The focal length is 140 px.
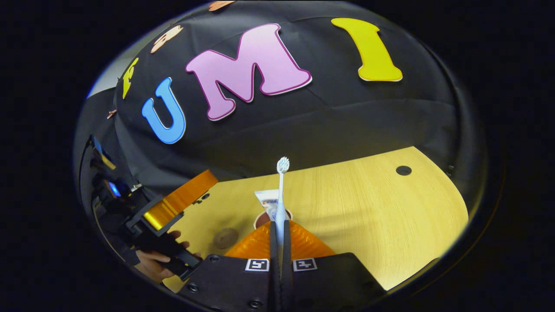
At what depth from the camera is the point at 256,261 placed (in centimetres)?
6.3

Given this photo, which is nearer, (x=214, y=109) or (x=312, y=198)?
(x=312, y=198)

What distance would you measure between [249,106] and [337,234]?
18.38 inches

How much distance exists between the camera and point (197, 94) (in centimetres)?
39.0

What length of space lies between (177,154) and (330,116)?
0.725 metres

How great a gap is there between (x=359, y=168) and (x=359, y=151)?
0.269ft

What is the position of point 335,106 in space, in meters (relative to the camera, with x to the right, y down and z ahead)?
(0.176, -0.184, 0.367)

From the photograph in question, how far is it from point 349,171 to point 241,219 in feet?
1.304

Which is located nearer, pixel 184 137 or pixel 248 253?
pixel 248 253

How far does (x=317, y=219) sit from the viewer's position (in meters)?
0.302

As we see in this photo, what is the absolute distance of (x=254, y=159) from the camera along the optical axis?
562 millimetres

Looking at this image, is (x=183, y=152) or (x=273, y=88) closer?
(x=273, y=88)

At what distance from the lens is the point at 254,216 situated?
39.7 cm

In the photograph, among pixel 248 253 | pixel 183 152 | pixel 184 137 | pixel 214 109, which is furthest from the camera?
pixel 183 152

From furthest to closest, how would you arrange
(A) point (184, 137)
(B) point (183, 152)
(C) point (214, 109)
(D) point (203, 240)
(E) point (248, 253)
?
(B) point (183, 152) > (A) point (184, 137) > (C) point (214, 109) > (D) point (203, 240) > (E) point (248, 253)

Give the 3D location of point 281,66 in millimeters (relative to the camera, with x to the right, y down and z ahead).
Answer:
(11, -307, 315)

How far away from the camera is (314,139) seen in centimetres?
45.3

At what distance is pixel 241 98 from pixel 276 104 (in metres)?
0.116

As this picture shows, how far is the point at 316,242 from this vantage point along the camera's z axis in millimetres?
89

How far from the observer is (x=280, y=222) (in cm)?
12.7

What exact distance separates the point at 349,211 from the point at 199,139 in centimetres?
60.9

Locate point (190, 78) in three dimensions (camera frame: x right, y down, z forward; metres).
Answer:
(-0.315, -0.338, 0.347)

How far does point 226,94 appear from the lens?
38.8 cm
